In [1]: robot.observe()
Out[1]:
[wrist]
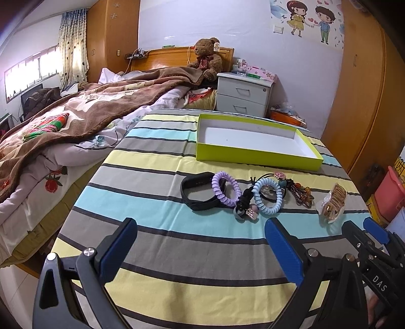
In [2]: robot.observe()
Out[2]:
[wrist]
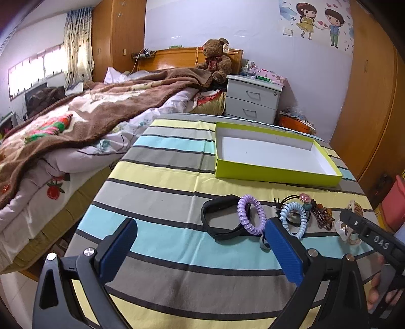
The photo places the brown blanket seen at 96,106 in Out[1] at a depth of 61.9 centimetres.
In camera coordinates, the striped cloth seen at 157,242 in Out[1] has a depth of 15.9 centimetres.
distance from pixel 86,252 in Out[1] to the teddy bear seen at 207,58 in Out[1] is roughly 142.7 centimetres
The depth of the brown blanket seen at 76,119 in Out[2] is 54.2 centimetres.
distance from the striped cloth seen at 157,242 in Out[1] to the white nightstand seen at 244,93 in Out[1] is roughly 111.2 centimetres
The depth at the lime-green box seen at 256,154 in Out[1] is 25.9 centimetres.
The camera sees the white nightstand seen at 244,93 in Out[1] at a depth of 97.9 centimetres.
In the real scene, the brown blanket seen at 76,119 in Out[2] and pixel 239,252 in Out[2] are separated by 82.9 centimetres, point to point.
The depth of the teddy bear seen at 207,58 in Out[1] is 105.0 centimetres.
